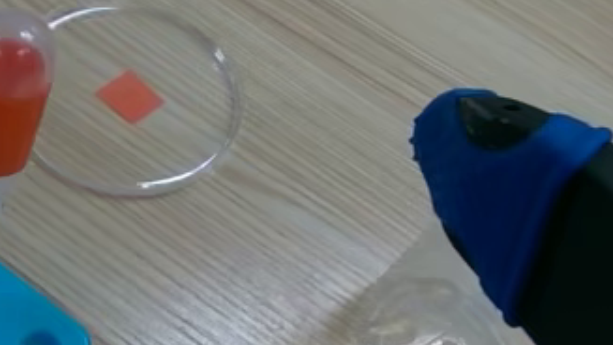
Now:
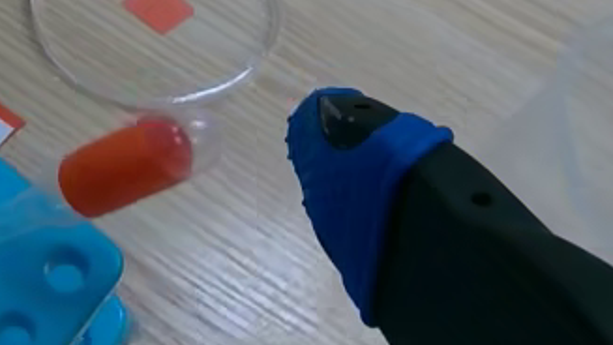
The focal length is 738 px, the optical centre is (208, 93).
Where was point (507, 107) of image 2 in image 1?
hidden
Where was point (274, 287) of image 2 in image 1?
out of view
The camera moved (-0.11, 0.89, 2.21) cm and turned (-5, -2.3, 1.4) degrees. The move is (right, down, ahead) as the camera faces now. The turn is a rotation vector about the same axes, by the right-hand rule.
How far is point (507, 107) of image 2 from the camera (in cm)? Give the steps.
Same point in image 1: hidden, so can't triangulate
Depth by eye ~ 27.6 cm
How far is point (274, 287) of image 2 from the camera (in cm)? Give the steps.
Same point in image 1: out of view, so can't triangulate
Depth by eye ~ 22.5 cm
